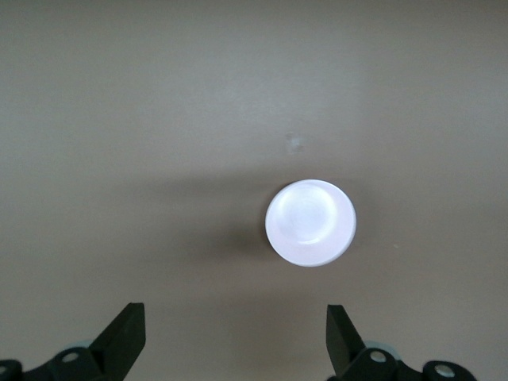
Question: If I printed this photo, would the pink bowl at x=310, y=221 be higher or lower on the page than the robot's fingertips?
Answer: higher

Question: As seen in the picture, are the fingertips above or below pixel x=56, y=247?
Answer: below

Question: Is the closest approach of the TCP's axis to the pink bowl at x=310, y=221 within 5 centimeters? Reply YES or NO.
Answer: NO

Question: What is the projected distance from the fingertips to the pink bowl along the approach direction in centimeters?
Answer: 29.4 centimeters

